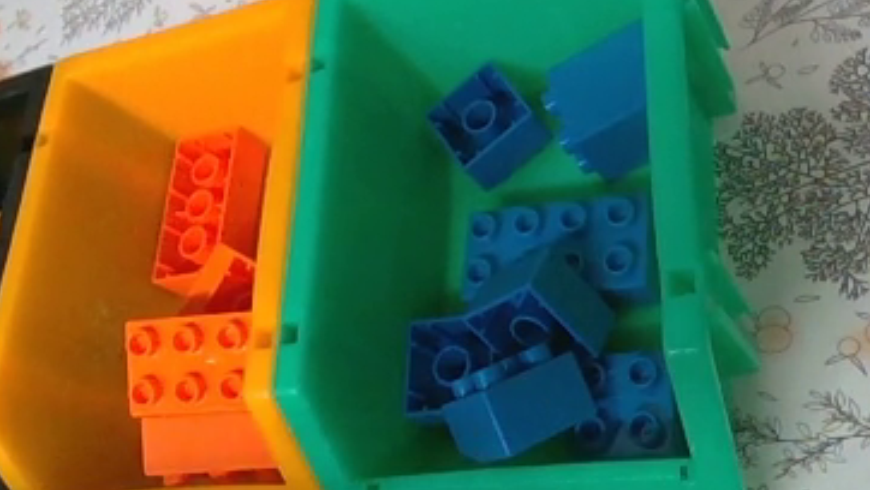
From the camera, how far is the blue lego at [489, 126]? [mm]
327
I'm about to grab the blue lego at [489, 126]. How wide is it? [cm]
3.1
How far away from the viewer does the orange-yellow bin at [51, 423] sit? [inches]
12.5
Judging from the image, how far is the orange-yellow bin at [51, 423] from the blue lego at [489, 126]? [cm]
18.1
